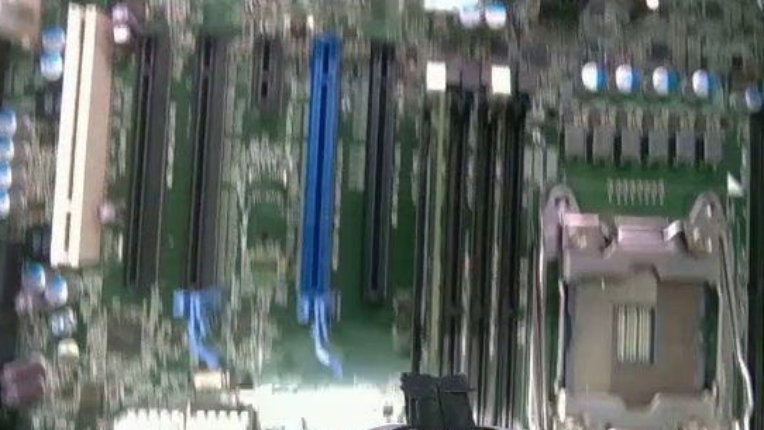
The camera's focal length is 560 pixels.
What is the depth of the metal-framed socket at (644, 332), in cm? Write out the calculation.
Actual span ≈ 6.5 cm
Opposite edges: (558, 332), (733, 332)
Apparent span = 733 - 558 = 175 px
Depth = focal length × actual span / apparent span = 560 × 6.5 / 175 = 20.8 cm
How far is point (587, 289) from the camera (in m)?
0.199
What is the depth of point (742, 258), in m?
0.206
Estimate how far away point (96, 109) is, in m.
0.189
